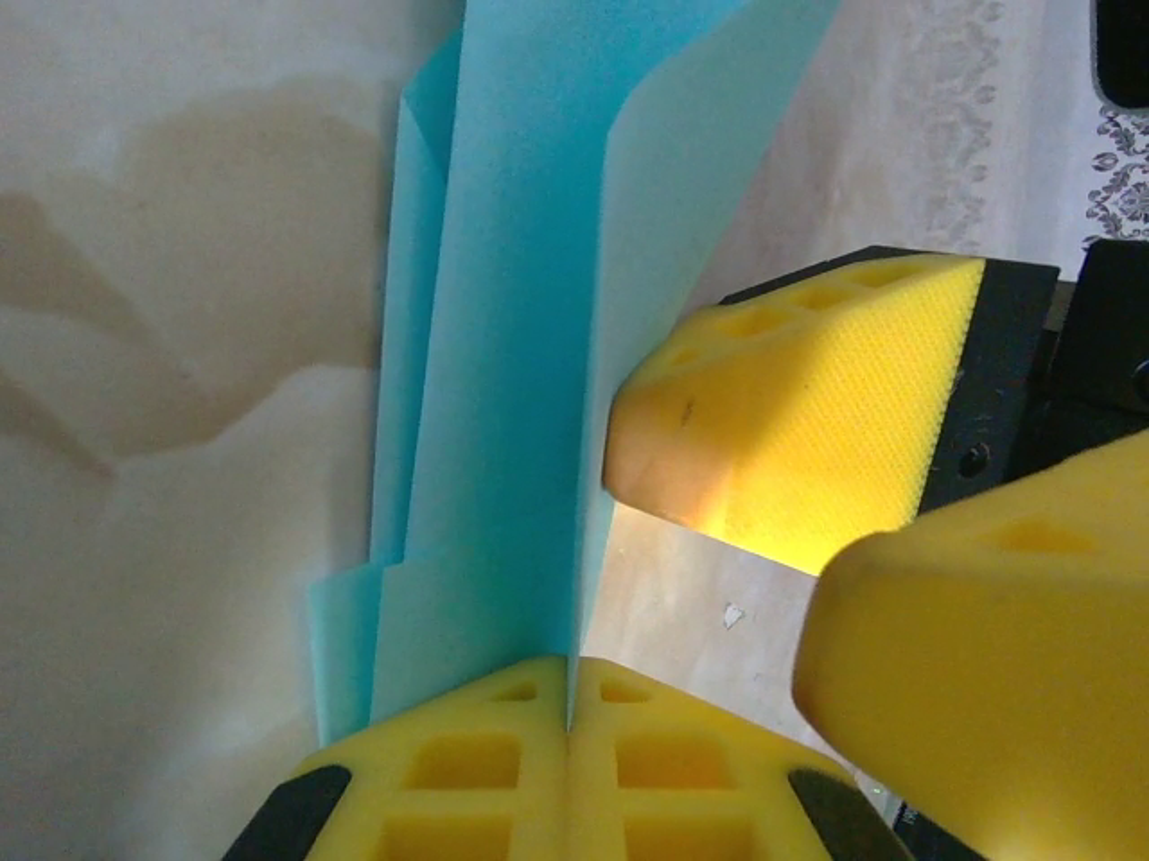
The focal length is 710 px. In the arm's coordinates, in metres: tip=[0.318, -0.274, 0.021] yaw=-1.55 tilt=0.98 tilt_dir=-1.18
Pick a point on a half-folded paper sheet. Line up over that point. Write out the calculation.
Half-folded paper sheet: at (503, 323)
Going straight down, the gripper lands at: (522, 677)
Offset right in the image ~ -0.010 m
Offset up in the image ~ 0.048 m
Image right, in the arm's axes = (cos(yaw), sin(yaw)) = (cos(-1.55), sin(-1.55)) = (0.021, -1.000)
Image up, in the arm's axes = (-sin(yaw), cos(yaw)) = (1.000, 0.021)
Move = offset right * image right + offset up * image up = -0.010 * (0.021, -1.000) + 0.048 * (1.000, 0.021) = (0.048, 0.011) m
Target = tip + move = (0.318, -0.274) + (0.048, 0.011) = (0.366, -0.263) m
Length of the move = sqrt(0.048**2 + 0.011**2) = 0.049 m
Already lined up (within 0.02 m)? 0.049 >= 0.02, so no
